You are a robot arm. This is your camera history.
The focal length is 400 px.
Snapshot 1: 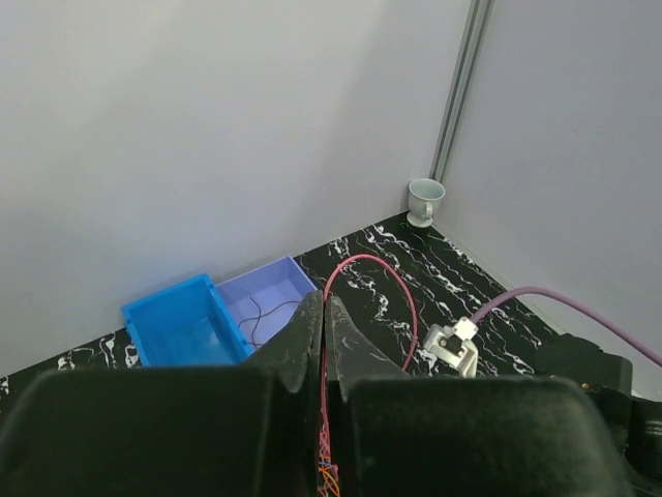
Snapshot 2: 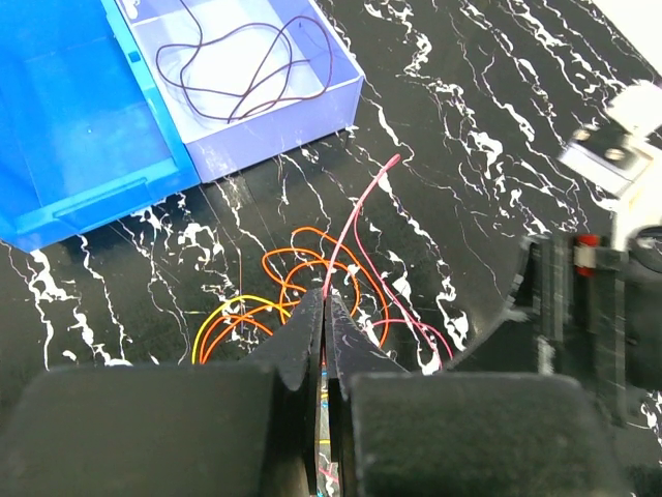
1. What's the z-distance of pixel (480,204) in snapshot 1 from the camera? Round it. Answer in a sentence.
The photo places pixel (480,204) in snapshot 1 at a depth of 36 in.
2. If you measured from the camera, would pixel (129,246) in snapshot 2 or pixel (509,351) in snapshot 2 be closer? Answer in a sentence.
Out of pixel (129,246) in snapshot 2 and pixel (509,351) in snapshot 2, closest to the camera is pixel (509,351) in snapshot 2.
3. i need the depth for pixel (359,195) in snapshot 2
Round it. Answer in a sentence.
The range from the camera to pixel (359,195) in snapshot 2 is 16 in.
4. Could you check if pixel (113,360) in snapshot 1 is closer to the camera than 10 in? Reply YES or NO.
NO
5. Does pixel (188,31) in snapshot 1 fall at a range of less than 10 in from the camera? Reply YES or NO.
NO
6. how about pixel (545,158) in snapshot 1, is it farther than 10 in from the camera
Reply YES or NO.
YES
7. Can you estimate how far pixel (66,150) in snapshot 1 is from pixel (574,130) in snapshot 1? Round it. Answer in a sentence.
Going straight from pixel (574,130) in snapshot 1 to pixel (66,150) in snapshot 1 covers 31 in.
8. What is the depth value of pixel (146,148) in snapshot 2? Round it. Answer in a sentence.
Relative to the camera, pixel (146,148) in snapshot 2 sits at a depth of 15 in.
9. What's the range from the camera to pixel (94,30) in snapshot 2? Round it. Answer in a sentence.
The photo places pixel (94,30) in snapshot 2 at a depth of 17 in.
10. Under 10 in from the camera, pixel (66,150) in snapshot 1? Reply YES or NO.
NO
